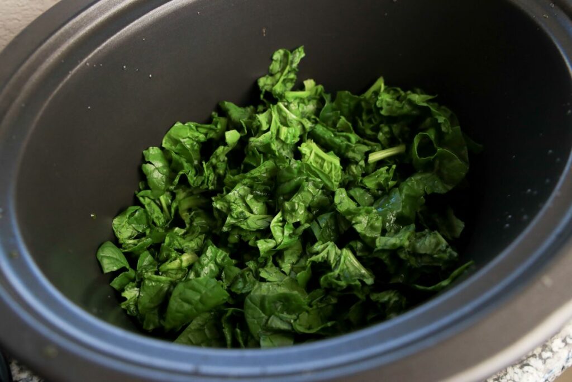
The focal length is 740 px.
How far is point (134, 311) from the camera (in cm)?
38.8
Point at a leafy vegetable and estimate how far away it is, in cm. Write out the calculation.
Location: (291, 216)
Edges: (105, 270), (477, 147)
Span in pixels = sqrt((477 - 105)^2 + (270 - 147)^2) = 392 px
Actual span ≈ 21.8 cm
Distance from the camera = focal length * actual span / span in pixels = 740 * 21.8 / 392 = 41.2 cm
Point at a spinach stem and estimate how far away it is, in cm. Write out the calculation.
Location: (385, 153)
Edges: (367, 160), (404, 147)
Span in pixels = sqrt((404 - 367)^2 + (160 - 147)^2) = 39 px
Actual span ≈ 2.3 cm
Distance from the camera = focal length * actual span / span in pixels = 740 * 2.3 / 39 = 43.6 cm
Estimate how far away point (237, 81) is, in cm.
44.5
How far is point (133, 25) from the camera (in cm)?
38.6
